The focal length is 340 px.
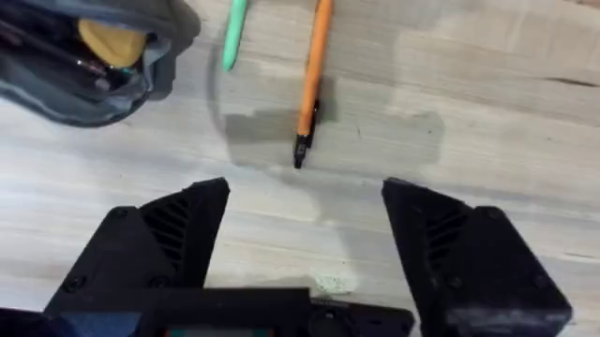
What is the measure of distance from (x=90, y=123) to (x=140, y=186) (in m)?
0.115

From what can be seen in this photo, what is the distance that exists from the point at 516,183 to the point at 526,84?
0.319ft

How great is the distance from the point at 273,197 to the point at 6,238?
272 mm

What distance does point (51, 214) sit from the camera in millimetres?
334

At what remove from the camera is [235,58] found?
281mm

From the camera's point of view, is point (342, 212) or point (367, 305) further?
point (367, 305)

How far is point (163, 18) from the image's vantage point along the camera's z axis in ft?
0.719

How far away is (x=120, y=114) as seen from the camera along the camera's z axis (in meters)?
0.235

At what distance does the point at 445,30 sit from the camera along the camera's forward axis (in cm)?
27.8

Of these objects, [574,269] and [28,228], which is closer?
[28,228]

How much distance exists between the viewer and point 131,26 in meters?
0.201

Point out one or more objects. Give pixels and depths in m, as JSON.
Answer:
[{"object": "green pen", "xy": [232, 36], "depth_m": 0.267}, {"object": "orange pen", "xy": [311, 79], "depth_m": 0.281}]

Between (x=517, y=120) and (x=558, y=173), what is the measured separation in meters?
0.075

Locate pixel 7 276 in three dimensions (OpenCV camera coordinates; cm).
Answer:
(-31.3, 12.0, 36.2)

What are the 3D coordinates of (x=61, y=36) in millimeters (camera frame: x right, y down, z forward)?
(-171, -90, 241)

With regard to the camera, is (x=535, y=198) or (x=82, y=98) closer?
(x=82, y=98)

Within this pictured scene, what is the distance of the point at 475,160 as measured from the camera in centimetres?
32.3

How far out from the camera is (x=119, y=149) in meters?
0.309
